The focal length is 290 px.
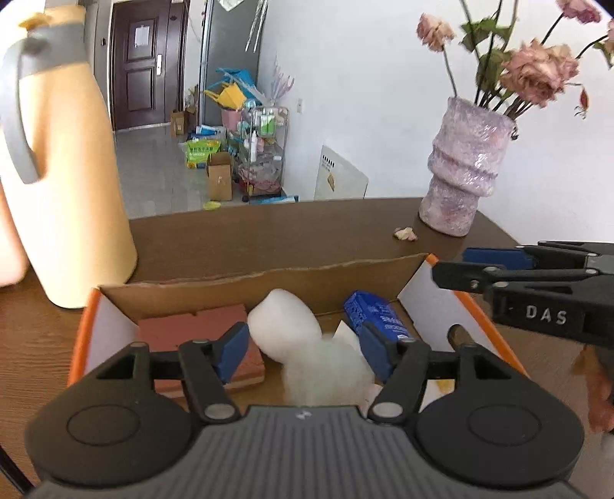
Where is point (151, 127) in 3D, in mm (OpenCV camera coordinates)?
(-2360, -1980, 3628)

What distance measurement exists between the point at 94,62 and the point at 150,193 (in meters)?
2.466

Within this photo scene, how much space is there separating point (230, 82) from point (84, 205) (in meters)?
2.378

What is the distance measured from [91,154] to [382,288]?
0.323 m

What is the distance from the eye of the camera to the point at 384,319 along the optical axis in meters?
0.249

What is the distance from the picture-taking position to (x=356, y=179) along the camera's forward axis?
1146 millimetres

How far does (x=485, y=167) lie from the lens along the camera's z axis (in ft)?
1.269

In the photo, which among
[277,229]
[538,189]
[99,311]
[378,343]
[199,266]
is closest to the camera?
[378,343]

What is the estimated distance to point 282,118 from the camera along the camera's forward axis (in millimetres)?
1743

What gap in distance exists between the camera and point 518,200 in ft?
1.689

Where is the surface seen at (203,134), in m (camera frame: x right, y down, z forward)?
(-0.968, -1.151, 2.423)

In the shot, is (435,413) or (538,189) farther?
(538,189)

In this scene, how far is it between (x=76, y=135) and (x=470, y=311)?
392 millimetres

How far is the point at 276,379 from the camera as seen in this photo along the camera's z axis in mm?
231

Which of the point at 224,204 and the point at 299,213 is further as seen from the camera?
the point at 224,204

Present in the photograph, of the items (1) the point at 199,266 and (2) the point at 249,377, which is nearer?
(2) the point at 249,377

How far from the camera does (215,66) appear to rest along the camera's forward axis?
2184mm

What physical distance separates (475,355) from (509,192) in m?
0.644

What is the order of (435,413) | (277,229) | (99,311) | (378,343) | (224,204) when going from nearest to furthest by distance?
(435,413) < (378,343) < (99,311) < (277,229) < (224,204)

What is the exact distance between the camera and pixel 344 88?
45.01 inches

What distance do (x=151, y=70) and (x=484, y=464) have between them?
15.467 feet

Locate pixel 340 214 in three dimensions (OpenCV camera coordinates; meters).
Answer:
(0.060, -0.071, 0.480)

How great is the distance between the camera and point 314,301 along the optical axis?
0.275 meters
